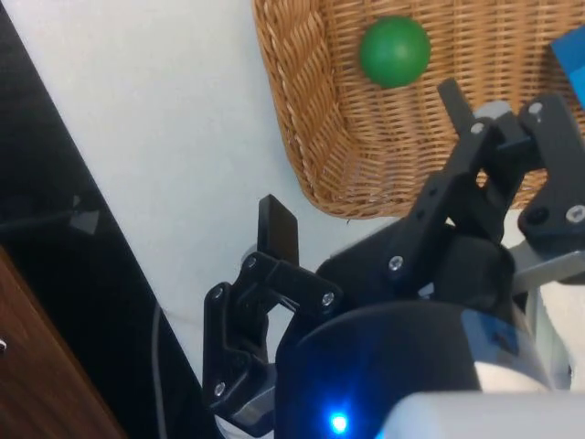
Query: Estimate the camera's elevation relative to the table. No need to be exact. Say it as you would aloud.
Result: Thirty-nine centimetres.
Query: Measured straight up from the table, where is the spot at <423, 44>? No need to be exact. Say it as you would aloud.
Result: Four centimetres.
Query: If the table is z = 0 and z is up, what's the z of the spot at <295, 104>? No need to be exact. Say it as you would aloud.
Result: Six centimetres.
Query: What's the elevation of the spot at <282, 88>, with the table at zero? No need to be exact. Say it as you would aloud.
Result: Six centimetres.
